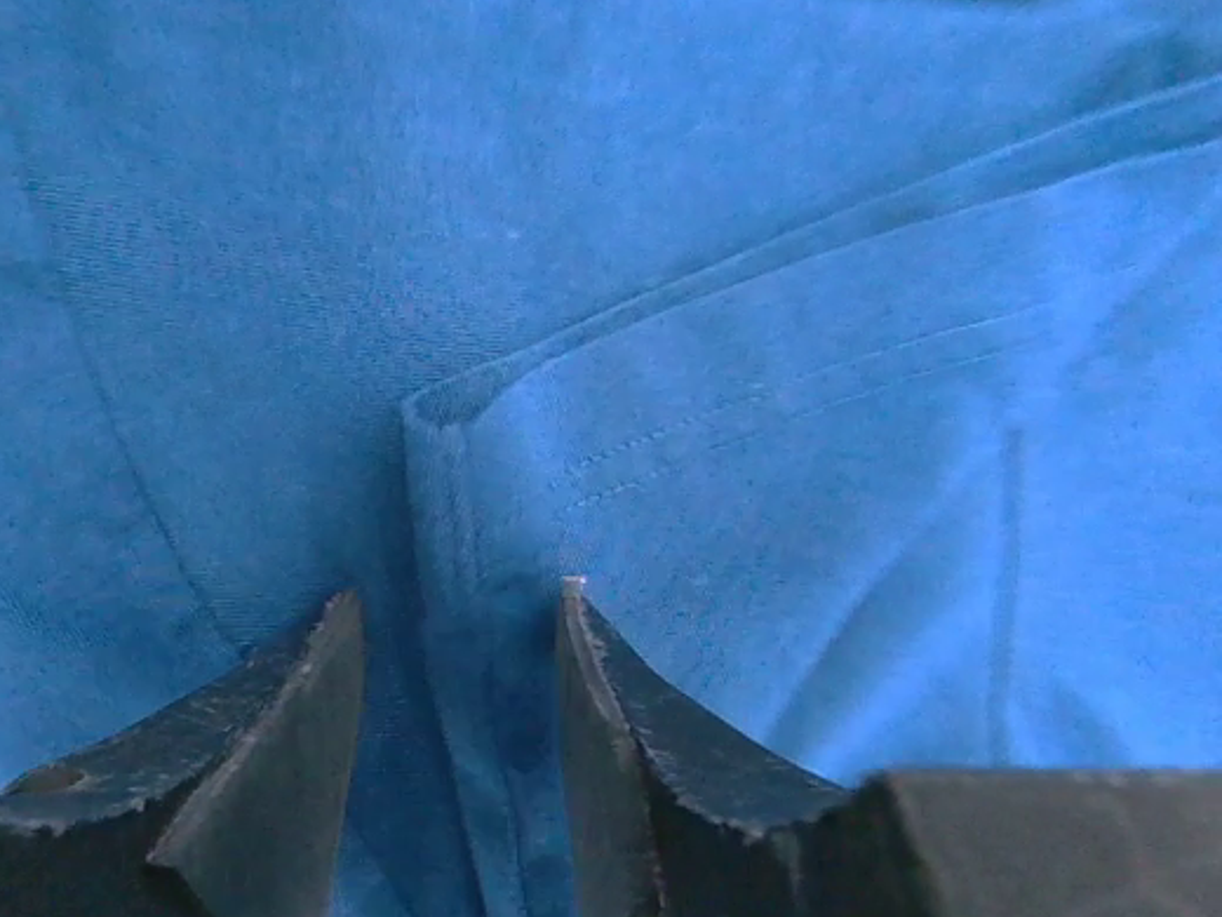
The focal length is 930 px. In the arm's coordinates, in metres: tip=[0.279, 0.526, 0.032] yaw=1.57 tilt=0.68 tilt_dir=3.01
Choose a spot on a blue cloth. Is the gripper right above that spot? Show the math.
Blue cloth: at (179, 288)
Going straight down, the gripper lands at: (455, 615)
Offset right in the picture ~ -0.039 m
Offset up in the picture ~ 0.051 m
Picture right, in the arm's axes = (cos(yaw), sin(yaw)) = (cos(1.57), sin(1.57)) = (0.001, 1.000)
Picture up, in the arm's axes = (-sin(yaw), cos(yaw)) = (-1.000, 0.001)
Move = offset right * picture right + offset up * picture up = -0.039 * (0.001, 1.000) + 0.051 * (-1.000, 0.001) = (-0.051, -0.039) m
Target = tip + move = (0.279, 0.526) + (-0.051, -0.039) = (0.228, 0.487) m
Distance to move = sqrt((-0.051)**2 + (-0.039)**2) = 0.064 m
Lined up (within 0.02 m)? 0.064 >= 0.02, so no
